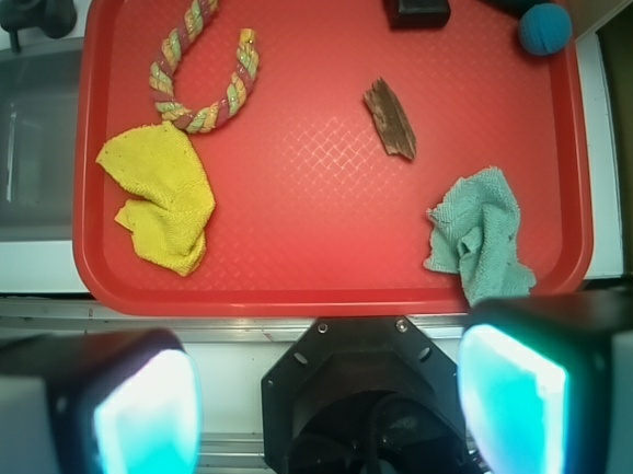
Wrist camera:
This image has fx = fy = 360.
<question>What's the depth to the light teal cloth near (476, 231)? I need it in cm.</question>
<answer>Around 27.7 cm.</answer>
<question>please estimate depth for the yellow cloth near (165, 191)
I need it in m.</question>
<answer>It's about 0.269 m away.</answer>
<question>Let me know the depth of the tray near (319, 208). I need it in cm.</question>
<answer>It's about 28.4 cm away.</answer>
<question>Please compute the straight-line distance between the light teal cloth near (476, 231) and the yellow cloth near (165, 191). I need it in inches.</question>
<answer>Best guess: 9.4 in.</answer>
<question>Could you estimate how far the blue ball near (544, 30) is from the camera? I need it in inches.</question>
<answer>Its depth is about 10.8 in.</answer>
